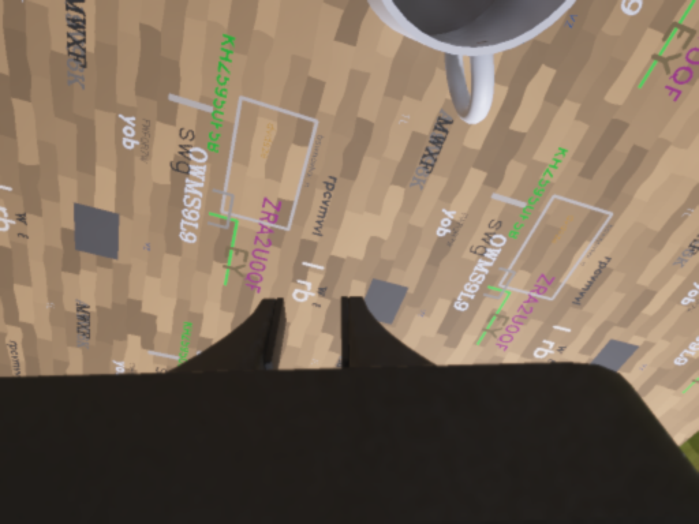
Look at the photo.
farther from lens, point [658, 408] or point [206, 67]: point [658, 408]
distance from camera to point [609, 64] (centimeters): 25
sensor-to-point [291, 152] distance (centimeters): 28
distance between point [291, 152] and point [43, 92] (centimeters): 16
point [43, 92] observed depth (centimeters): 26
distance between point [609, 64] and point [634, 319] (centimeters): 22
